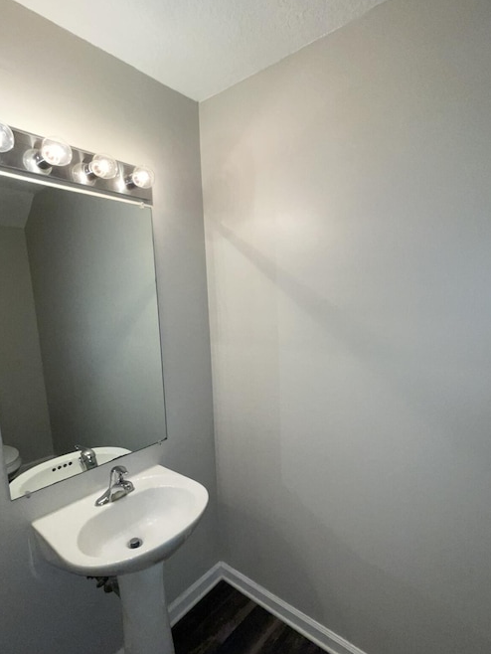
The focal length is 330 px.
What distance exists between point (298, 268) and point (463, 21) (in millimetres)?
826

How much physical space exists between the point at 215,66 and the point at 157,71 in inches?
9.3

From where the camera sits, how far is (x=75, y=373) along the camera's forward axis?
134 cm

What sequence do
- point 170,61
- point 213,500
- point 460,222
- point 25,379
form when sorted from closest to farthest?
point 460,222 < point 25,379 < point 170,61 < point 213,500

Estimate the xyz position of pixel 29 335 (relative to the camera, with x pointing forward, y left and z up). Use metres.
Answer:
(1.19, 0.74, -0.04)

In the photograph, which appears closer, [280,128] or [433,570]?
[433,570]

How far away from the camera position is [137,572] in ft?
3.30

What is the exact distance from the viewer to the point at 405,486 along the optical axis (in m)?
1.11

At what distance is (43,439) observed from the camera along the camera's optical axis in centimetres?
120

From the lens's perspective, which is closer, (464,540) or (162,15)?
(464,540)

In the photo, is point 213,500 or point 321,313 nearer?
point 321,313

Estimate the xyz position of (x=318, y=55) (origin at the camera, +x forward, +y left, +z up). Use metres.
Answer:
(1.26, -0.27, 0.96)

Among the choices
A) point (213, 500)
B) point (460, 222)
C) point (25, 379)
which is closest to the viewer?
point (460, 222)

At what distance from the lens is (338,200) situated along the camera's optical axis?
48.3 inches

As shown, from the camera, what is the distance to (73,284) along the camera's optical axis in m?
1.34

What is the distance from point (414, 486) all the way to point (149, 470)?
3.63ft

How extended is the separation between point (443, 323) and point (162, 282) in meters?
1.14

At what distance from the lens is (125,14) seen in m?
1.19

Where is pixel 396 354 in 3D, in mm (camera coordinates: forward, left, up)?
(1115, -530, -102)

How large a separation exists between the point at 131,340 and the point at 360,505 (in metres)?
1.19

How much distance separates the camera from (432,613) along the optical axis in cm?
106

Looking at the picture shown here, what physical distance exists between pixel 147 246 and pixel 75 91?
551 millimetres

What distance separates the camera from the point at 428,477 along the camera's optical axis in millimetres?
1060
